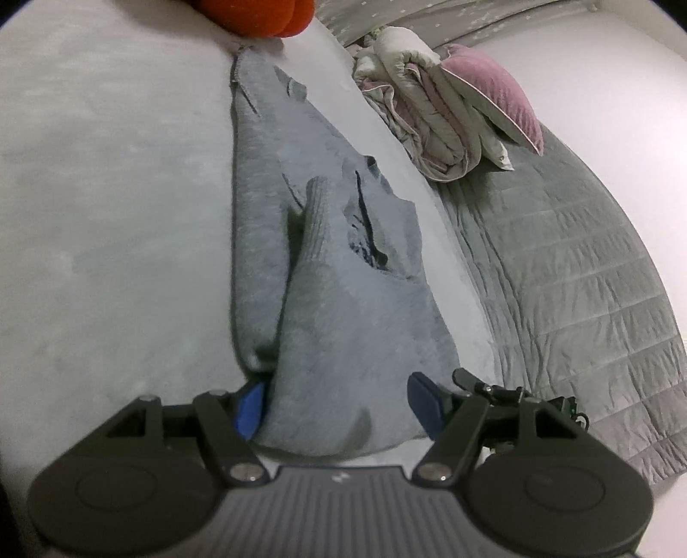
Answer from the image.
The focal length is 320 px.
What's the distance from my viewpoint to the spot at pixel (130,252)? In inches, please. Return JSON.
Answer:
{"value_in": 4.2}
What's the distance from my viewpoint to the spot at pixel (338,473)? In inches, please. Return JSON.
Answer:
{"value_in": 2.3}
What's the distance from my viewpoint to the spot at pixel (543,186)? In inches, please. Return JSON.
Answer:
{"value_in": 35.2}
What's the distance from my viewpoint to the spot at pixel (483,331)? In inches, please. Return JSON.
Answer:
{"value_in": 27.0}
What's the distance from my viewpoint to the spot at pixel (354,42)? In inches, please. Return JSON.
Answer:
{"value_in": 59.1}
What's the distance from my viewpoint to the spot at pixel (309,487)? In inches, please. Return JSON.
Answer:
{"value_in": 2.1}
